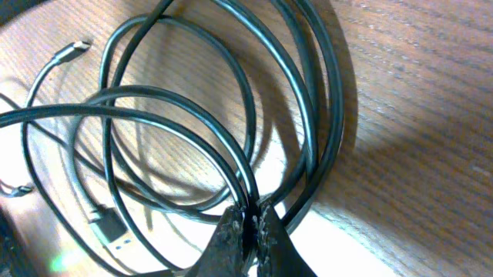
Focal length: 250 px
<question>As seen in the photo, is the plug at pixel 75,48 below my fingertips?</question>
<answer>No.</answer>
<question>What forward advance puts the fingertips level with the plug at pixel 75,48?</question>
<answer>Something like 11.6 centimeters.</answer>
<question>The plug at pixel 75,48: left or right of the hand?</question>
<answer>I'd say left.</answer>
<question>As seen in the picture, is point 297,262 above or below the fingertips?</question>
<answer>Point 297,262 appears below the fingertips in the picture.</answer>
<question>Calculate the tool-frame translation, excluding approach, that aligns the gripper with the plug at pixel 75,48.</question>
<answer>It's 12.2 centimeters left and 5.5 centimeters up.</answer>
